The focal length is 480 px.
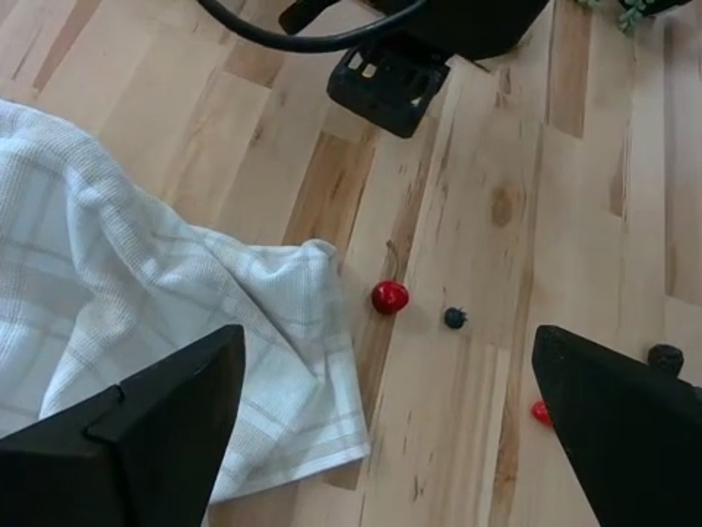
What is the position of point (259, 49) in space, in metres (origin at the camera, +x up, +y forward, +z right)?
(0.162, 0.360, -0.069)

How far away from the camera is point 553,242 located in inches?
14.62

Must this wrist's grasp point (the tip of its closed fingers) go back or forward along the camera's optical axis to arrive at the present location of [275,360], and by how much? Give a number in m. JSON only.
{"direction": "forward", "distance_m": 0.158}

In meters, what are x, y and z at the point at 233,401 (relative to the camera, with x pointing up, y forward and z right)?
(-0.028, 0.097, -0.024)

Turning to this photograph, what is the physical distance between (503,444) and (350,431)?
0.360 ft

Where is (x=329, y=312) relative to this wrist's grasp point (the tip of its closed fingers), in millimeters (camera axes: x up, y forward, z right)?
(-9, 171, -24)

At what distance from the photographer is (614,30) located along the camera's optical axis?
47.8 centimetres

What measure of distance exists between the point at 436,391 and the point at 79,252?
222 mm

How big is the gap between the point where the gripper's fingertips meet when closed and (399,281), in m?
0.219

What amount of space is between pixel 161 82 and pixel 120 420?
1.054ft

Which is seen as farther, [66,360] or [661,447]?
[66,360]

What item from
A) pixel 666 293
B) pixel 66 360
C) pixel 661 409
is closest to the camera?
pixel 661 409

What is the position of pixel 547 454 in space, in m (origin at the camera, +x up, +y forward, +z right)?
(-0.128, 0.314, 0.132)

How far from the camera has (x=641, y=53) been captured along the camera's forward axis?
1.564 feet

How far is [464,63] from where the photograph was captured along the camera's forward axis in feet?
1.341

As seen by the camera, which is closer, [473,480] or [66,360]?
[66,360]

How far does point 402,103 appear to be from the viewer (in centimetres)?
27.0

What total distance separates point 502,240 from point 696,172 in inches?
9.33

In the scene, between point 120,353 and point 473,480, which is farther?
point 473,480

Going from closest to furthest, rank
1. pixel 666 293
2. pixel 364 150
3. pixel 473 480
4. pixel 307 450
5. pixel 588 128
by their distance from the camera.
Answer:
1. pixel 307 450
2. pixel 473 480
3. pixel 364 150
4. pixel 666 293
5. pixel 588 128

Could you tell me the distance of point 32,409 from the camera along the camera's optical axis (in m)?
0.210

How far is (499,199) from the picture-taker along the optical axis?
37.1cm

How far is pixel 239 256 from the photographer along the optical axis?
261 millimetres

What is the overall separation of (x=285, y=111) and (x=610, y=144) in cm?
29.2

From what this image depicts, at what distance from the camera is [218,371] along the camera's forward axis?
8.8 cm

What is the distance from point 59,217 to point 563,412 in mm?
239

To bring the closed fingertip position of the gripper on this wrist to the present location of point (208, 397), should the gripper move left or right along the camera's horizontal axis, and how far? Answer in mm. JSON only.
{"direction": "left", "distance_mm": 37}
